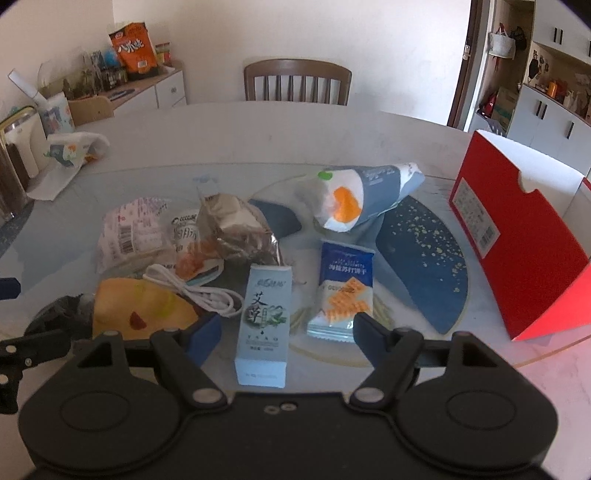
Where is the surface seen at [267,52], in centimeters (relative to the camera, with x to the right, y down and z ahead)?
(-9.9, -86.9, 96.3)

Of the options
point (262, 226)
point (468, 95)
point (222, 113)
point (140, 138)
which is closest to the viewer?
point (262, 226)

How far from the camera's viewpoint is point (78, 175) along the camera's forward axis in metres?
0.358

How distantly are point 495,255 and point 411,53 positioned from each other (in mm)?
1192

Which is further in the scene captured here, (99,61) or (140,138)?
(99,61)

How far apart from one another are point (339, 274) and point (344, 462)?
0.593ft

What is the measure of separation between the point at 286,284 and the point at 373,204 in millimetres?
106

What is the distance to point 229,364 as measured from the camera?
0.578 ft

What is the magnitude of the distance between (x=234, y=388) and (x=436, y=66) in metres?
1.429

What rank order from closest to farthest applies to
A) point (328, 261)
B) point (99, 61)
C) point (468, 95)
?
1. point (328, 261)
2. point (99, 61)
3. point (468, 95)

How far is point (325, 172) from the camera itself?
8.32 inches

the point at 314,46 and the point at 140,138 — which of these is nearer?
the point at 140,138

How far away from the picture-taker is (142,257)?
0.201 metres

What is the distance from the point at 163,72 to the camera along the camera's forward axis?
85.8 centimetres

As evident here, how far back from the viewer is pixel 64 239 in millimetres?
253

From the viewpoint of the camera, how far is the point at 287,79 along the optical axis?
1.045 metres

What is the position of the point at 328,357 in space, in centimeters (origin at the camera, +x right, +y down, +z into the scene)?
(2.7, 7.4, 18.3)

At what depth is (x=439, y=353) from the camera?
3.13 inches

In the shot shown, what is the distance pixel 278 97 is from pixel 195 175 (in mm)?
977

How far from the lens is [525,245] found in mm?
173

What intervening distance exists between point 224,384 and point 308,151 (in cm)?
33.5

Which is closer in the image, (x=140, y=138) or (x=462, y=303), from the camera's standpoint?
(x=462, y=303)

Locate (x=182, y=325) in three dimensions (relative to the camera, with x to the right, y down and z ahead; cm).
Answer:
(-6.5, 4.4, 15.4)
